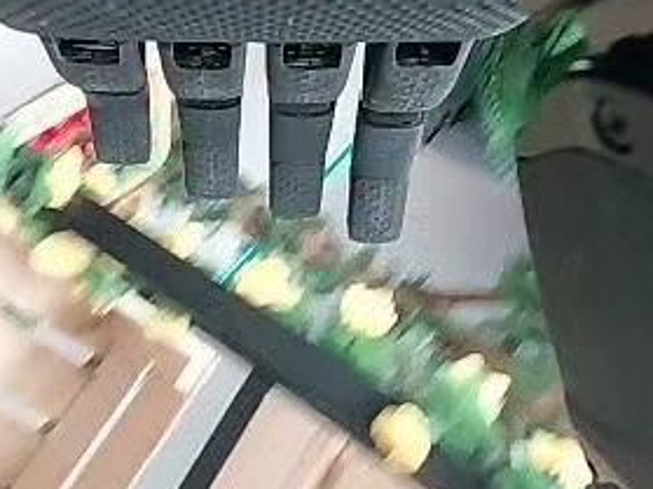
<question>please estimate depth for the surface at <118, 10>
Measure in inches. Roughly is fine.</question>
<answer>Maybe 3 inches.</answer>
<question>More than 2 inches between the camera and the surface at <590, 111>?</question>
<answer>yes</answer>
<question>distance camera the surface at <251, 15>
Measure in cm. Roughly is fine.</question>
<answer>The surface at <251, 15> sits about 8 centimetres away.</answer>
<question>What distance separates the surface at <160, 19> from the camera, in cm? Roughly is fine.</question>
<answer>Estimated at 8 centimetres.</answer>
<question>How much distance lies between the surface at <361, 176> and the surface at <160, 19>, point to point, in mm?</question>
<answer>I'd say 93 millimetres.</answer>
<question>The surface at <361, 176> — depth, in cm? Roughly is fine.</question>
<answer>The depth is 17 centimetres.</answer>
